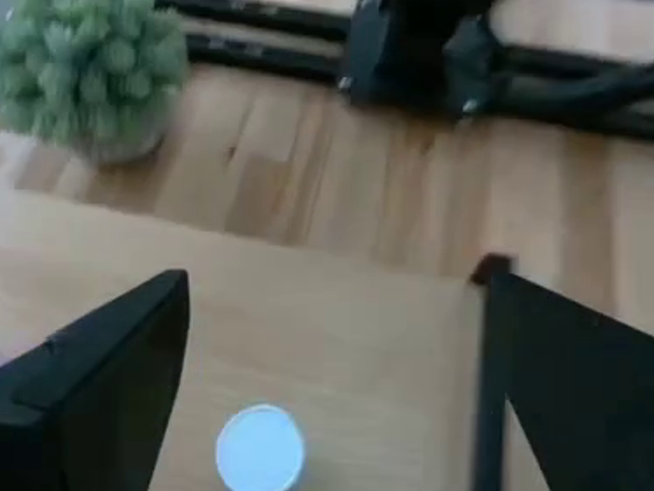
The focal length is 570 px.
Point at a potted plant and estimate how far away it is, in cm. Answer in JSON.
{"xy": [86, 56], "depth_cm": 37.4}
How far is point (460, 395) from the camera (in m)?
0.229
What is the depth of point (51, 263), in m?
0.264
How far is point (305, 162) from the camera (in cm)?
46.6
